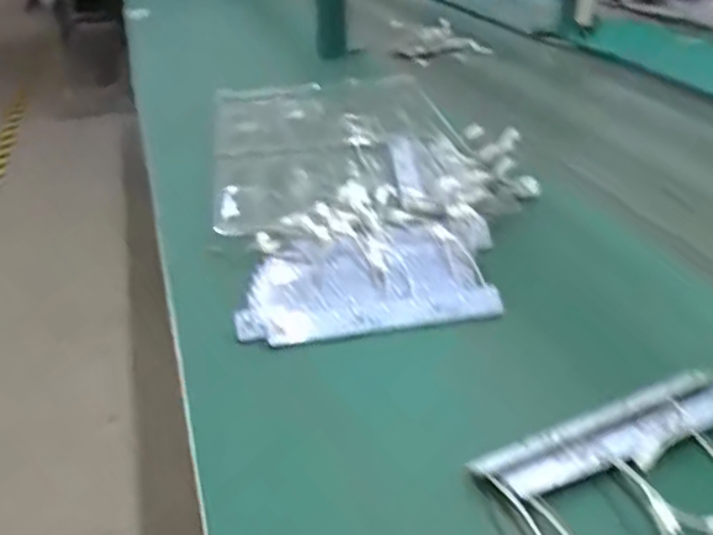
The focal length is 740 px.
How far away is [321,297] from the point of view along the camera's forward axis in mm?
626

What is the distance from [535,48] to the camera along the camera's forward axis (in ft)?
4.88

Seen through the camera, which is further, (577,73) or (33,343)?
(33,343)

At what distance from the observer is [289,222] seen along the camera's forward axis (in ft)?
2.34

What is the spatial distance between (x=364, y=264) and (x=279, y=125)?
1.699ft

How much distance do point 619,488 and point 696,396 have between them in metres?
0.10

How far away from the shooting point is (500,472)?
44.7 cm

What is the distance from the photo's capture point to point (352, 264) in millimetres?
652

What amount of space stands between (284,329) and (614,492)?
0.27 m

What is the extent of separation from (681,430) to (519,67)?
1.14 meters

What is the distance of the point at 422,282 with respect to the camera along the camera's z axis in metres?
0.63

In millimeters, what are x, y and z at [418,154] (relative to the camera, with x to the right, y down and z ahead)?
(74, -134, 877)

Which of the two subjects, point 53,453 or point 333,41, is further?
point 53,453

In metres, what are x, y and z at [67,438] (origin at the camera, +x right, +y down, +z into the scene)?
(-0.637, 0.376, 1.624)

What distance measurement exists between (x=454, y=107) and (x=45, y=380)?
1129mm

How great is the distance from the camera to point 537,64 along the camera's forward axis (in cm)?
148.5

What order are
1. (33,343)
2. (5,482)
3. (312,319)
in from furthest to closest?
(33,343) → (5,482) → (312,319)

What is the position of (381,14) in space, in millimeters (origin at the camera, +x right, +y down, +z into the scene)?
(49, -496, 1441)

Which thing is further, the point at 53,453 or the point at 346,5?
the point at 53,453

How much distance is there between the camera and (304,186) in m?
0.87

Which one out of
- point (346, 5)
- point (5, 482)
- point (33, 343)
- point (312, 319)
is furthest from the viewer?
point (33, 343)

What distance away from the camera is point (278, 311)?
606mm

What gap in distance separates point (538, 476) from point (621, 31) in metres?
1.29
